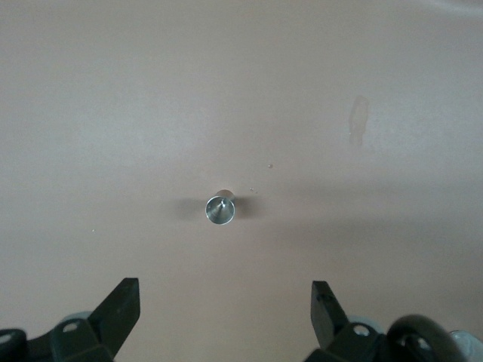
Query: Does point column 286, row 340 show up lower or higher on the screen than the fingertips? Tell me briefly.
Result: In the shot, point column 286, row 340 appears lower than the fingertips.
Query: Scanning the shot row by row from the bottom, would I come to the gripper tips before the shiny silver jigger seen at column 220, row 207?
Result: Yes.
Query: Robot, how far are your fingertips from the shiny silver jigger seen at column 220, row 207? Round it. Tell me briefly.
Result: Close to 14 inches.
